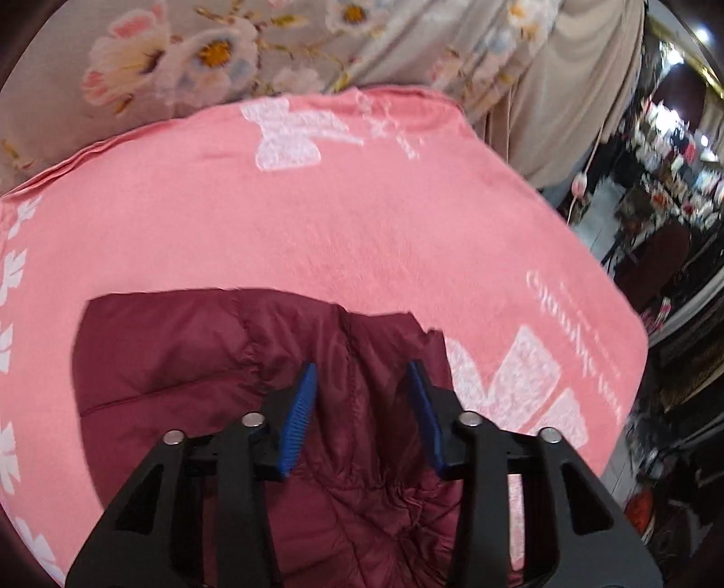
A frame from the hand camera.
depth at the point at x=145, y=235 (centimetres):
27
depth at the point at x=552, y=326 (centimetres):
31
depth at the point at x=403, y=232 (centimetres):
35
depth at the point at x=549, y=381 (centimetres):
26
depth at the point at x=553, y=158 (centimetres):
73
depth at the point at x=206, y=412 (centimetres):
16
